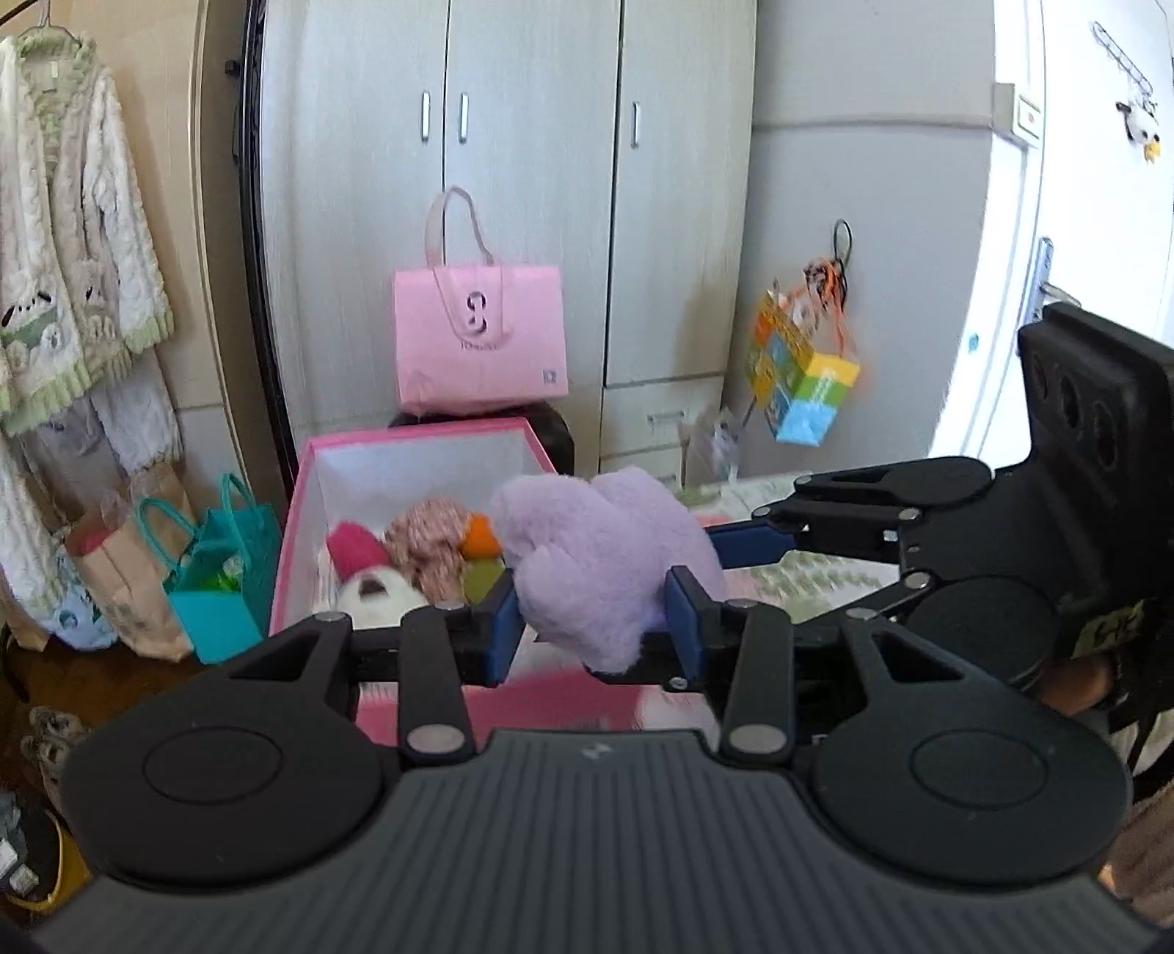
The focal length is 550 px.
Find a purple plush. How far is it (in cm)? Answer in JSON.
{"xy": [593, 551], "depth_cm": 13.4}
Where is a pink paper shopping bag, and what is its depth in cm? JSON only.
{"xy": [478, 332], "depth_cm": 96.6}
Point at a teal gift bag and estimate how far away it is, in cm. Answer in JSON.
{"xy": [213, 577], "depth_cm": 87.4}
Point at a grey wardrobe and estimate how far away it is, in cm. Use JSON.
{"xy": [593, 127], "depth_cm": 96.4}
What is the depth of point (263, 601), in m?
0.869
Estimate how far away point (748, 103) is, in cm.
104.2
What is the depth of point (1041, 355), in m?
0.126
